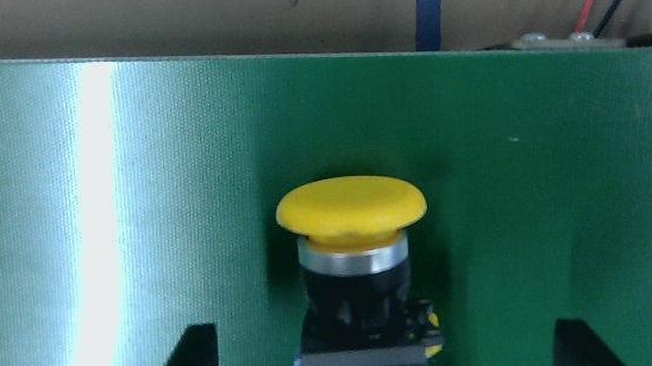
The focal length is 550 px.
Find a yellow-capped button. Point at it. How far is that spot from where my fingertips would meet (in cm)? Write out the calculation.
Where the fingertips would meet: at (382, 334), depth ≈ 16.0 cm
Yellow-capped button: at (351, 213), depth ≈ 14.5 cm
Forward = object depth - fingertip depth = 14.5 - 16.0 = -1.5 cm
Right of the fingertips ≈ -0.9 cm
Down from the fingertips ≈ -3.7 cm
Straight-line distance = √(forward² + right² + down²) = √((-1.5)² + (-0.9)² + (-3.7)²) = 4.1 cm
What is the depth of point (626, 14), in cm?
22.9
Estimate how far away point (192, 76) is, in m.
0.164
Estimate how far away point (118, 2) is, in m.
0.231
